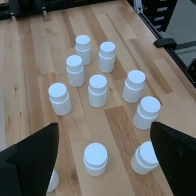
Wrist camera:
[INFO] gap fingertips the standing bottles located at (97, 90): 24 centimetres
